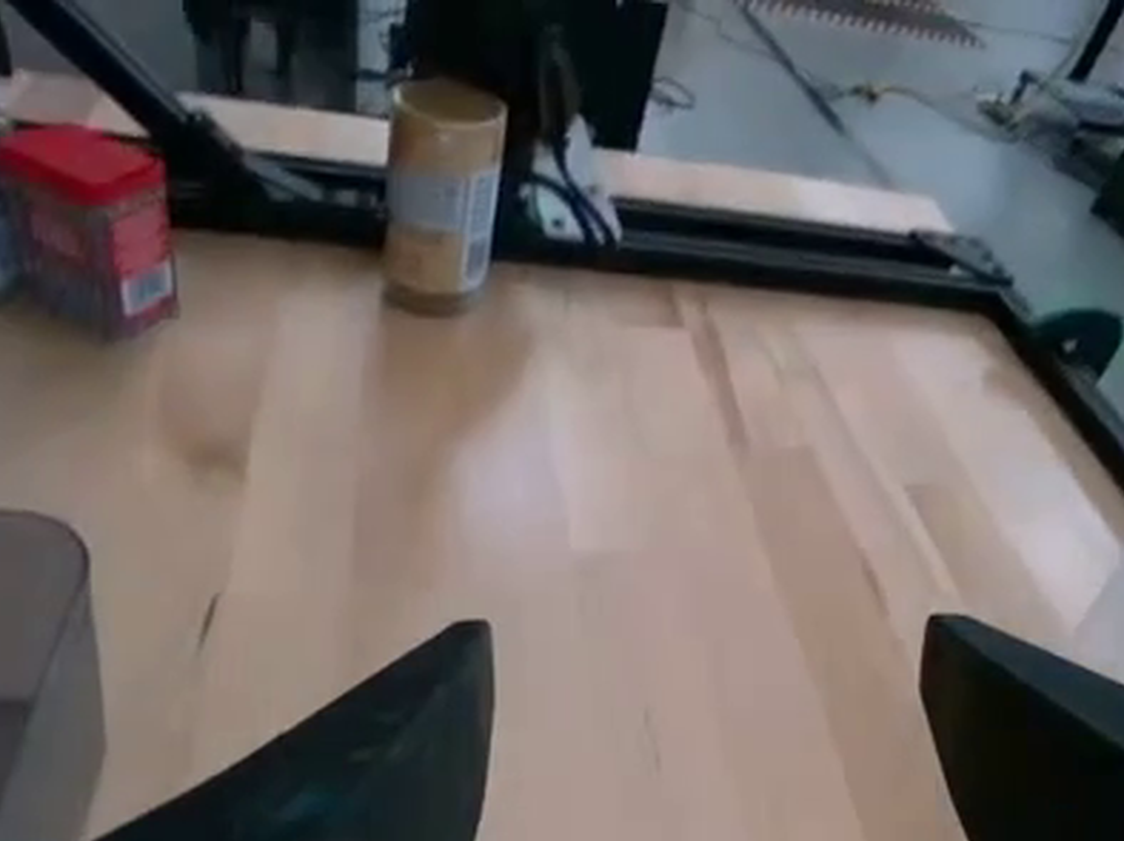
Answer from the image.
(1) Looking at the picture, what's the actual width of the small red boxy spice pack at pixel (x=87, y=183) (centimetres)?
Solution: 7 centimetres.
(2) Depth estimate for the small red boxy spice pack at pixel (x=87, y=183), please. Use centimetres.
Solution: 40 centimetres.
